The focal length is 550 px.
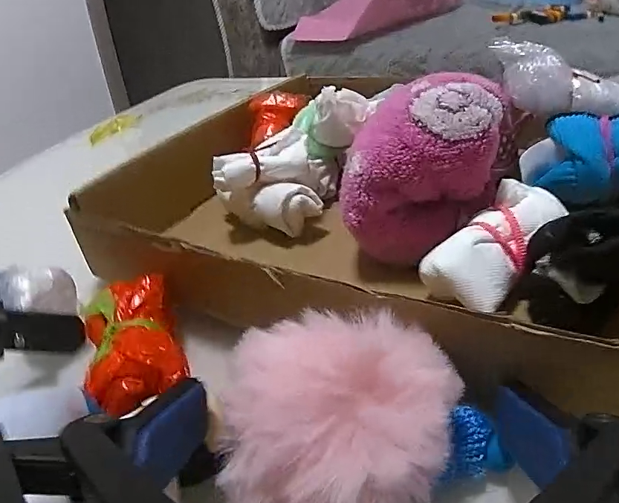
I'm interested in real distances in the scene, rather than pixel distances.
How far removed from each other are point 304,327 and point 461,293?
0.082 m

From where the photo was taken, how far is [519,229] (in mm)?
202

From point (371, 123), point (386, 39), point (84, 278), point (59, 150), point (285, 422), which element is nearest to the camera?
point (285, 422)

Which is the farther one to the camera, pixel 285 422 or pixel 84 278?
pixel 84 278

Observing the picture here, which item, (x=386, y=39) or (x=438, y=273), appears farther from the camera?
(x=386, y=39)

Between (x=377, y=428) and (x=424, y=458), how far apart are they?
0.012 m

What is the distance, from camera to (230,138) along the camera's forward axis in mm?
359

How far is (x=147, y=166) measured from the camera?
31.4cm

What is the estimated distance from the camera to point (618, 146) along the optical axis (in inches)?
8.88

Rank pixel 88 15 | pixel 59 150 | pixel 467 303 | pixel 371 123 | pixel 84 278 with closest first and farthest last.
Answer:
pixel 467 303, pixel 371 123, pixel 84 278, pixel 59 150, pixel 88 15

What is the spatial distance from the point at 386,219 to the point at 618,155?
0.117m

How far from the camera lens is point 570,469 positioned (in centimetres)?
7.2

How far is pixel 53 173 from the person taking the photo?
50.5 cm

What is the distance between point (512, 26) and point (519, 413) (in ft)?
3.858

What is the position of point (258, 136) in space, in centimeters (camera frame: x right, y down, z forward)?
(-3.3, -7.3, 34.6)

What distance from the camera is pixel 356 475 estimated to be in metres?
0.109

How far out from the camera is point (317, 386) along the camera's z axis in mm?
121

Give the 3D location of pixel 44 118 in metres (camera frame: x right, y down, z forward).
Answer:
(-0.781, -0.388, 1.464)

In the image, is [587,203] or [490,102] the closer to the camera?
[490,102]

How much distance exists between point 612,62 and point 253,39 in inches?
36.52

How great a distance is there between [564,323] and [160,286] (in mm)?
157

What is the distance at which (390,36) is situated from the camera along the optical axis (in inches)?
48.36

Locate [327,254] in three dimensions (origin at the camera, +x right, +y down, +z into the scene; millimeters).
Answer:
(8, 1, 266)
